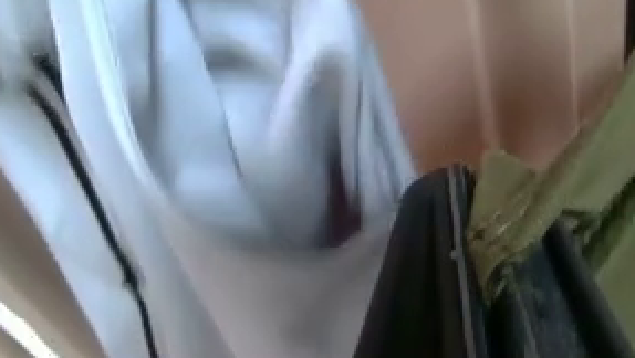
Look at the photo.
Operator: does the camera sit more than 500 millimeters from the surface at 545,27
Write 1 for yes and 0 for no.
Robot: 1
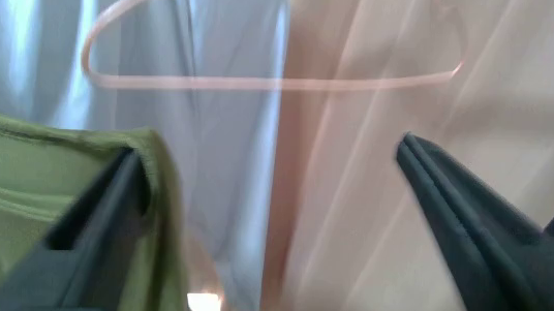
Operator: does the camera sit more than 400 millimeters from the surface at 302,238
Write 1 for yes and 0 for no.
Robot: 1
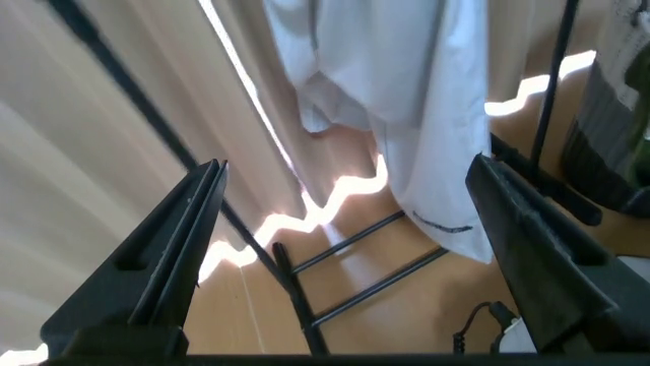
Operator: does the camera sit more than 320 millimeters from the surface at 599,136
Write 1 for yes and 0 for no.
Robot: 1
